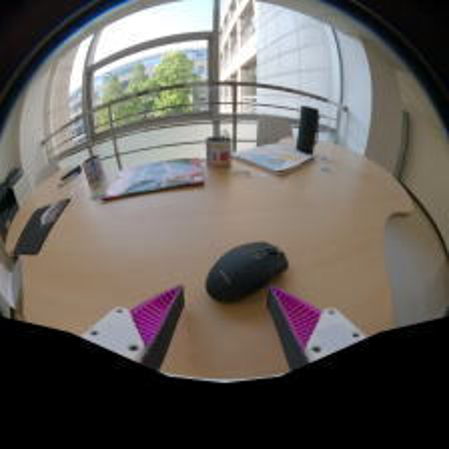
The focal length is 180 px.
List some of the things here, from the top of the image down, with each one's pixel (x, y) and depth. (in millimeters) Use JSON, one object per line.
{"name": "black cylindrical speaker", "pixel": [309, 117], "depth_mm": 551}
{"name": "white chair", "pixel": [271, 129], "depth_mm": 1248}
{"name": "open book", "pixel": [277, 159], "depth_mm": 531}
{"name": "colorful magazine", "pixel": [159, 175], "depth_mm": 451}
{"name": "black computer mouse", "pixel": [243, 269], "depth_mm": 190}

